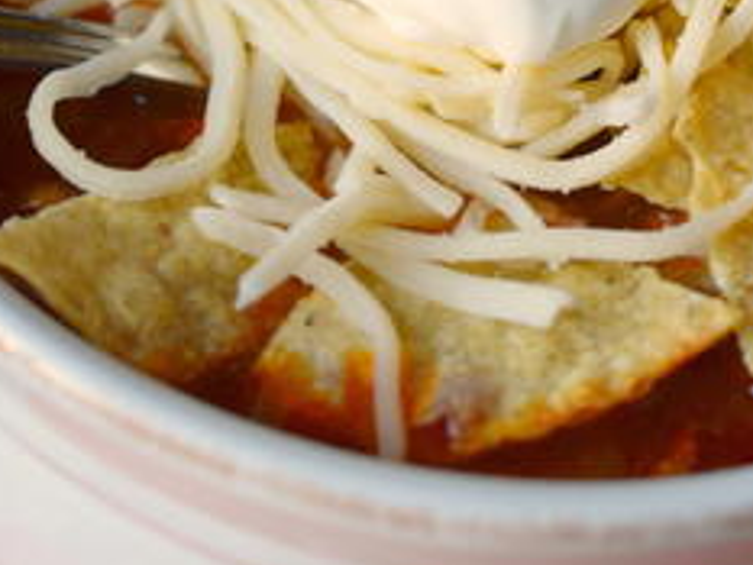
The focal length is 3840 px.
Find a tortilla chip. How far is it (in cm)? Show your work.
Location: (489, 359)
Opposite edges: (260, 389), (728, 330)
Size in the image = √((728 - 260)² + (389 - 330)²) = 472 px
Physical size ≈ 4.3 cm
Depth = focal length · physical size / size in the image = 3840 · 4.3 / 472 = 35.0 cm
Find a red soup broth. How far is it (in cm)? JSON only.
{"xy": [719, 385], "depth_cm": 35.8}
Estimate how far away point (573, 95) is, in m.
0.365
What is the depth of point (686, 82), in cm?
36.1
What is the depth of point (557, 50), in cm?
36.2
